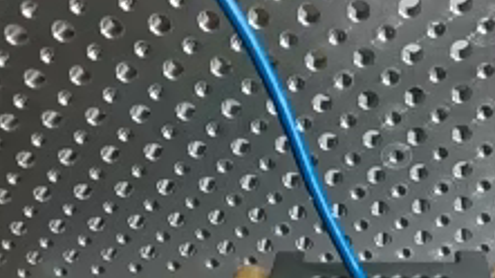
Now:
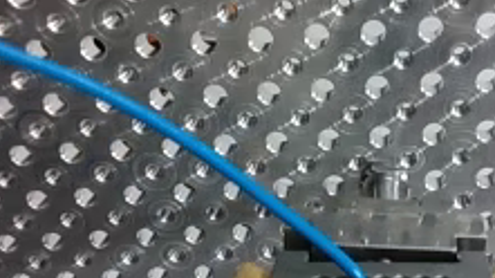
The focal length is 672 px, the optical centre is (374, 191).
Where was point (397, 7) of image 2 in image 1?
out of view
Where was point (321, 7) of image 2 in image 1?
out of view
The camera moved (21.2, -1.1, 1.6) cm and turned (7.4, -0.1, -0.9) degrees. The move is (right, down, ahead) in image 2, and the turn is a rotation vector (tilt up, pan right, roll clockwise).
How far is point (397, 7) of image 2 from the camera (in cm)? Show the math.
Match in image 1: out of view, so can't triangulate
Estimated depth ≈ 22.6 cm
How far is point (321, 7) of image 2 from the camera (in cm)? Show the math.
Match in image 1: out of view, so can't triangulate
Estimated depth ≈ 22.7 cm
